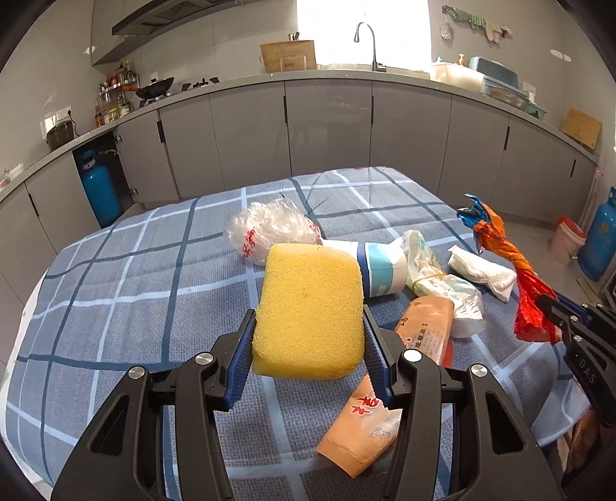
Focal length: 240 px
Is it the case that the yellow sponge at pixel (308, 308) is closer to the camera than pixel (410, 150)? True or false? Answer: True.
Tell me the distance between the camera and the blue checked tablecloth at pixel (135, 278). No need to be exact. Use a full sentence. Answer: The z-distance from the camera to the blue checked tablecloth at pixel (135, 278) is 11 inches.
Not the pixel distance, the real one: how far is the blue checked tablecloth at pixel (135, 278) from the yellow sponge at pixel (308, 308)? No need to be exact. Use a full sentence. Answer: The blue checked tablecloth at pixel (135, 278) and the yellow sponge at pixel (308, 308) sit about 12 inches from each other.
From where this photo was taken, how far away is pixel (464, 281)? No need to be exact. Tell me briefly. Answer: The depth of pixel (464, 281) is 8 inches.
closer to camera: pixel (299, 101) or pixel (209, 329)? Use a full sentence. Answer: For pixel (299, 101) versus pixel (209, 329), closer to the camera is pixel (209, 329).
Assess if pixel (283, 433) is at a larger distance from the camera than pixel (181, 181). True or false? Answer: False.
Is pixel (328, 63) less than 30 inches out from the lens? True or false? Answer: False.
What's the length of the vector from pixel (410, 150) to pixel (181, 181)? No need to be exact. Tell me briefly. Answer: distance from pixel (410, 150) to pixel (181, 181) is roughly 55 inches
